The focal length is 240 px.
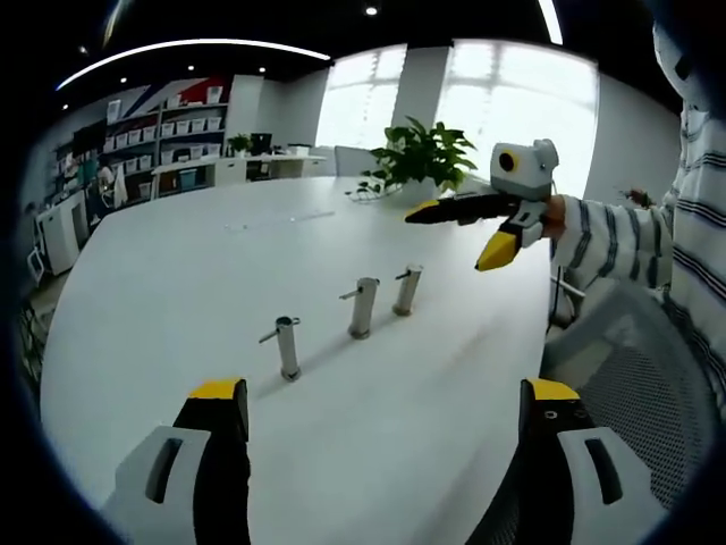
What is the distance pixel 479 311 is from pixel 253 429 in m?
0.327

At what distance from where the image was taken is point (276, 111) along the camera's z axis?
3990 mm

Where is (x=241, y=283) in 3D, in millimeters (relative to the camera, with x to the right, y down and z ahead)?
(-193, 7, 296)

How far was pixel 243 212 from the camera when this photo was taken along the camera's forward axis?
21.26 inches

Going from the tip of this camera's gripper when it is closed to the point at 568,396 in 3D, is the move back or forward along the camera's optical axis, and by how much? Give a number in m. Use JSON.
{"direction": "back", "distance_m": 0.044}

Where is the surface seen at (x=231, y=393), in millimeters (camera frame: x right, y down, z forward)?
(-62, 48, 78)

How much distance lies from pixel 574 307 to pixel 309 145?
3.883m

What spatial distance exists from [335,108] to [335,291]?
409.4 centimetres

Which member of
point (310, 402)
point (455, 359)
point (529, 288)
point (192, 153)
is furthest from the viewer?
point (192, 153)

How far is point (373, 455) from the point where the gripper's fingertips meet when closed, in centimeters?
8.2

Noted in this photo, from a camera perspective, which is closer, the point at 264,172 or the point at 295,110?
the point at 264,172

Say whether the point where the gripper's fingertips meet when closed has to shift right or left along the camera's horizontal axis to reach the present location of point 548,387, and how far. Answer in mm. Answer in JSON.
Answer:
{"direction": "right", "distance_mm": 74}

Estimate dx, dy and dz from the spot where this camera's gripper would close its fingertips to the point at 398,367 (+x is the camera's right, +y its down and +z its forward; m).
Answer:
(0.016, 0.031, 0.114)

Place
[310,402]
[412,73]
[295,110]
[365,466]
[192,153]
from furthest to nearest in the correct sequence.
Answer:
[295,110] → [192,153] → [412,73] → [310,402] → [365,466]

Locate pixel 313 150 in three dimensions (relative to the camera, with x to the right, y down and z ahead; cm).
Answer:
(-117.3, -226.3, 373.2)

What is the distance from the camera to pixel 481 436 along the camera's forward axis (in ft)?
0.547

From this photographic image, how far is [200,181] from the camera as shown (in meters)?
3.348

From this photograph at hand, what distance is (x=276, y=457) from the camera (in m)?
0.127

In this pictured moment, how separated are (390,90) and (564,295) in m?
3.150

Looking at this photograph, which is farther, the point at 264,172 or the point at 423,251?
the point at 264,172

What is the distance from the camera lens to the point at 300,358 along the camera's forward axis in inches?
8.49

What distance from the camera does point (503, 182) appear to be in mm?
251

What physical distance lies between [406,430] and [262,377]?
0.439 feet

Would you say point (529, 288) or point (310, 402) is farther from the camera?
point (529, 288)

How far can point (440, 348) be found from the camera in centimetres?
26.4

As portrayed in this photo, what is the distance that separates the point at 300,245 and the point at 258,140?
3.484 metres

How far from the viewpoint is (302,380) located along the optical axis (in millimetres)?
194
